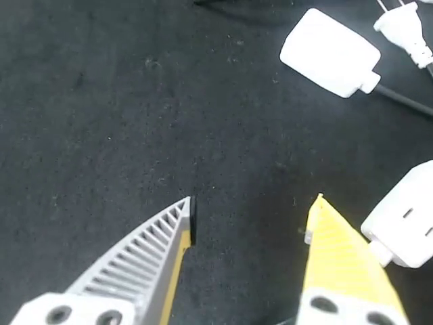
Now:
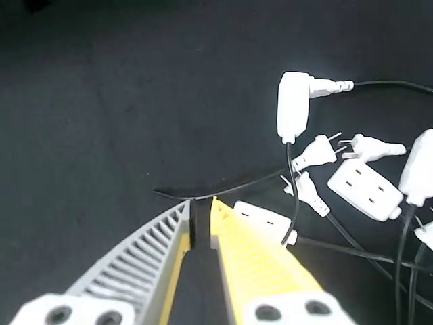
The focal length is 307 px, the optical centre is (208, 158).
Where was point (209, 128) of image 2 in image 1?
out of view
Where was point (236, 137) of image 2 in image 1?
out of view
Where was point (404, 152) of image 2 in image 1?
out of view
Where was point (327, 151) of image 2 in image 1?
out of view
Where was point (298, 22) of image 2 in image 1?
out of view
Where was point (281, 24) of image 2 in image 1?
out of view
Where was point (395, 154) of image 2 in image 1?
out of view
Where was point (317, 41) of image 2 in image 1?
out of view
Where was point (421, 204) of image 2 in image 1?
out of view
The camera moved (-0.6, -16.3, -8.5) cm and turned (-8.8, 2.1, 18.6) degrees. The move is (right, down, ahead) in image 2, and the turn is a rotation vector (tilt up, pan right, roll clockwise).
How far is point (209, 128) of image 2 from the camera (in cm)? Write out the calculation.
Same point in image 1: out of view, so can't triangulate
Depth by eye ≈ 27.7 cm
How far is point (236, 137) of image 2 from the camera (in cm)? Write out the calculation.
Same point in image 1: out of view, so can't triangulate
Depth by eye ≈ 27.4 cm
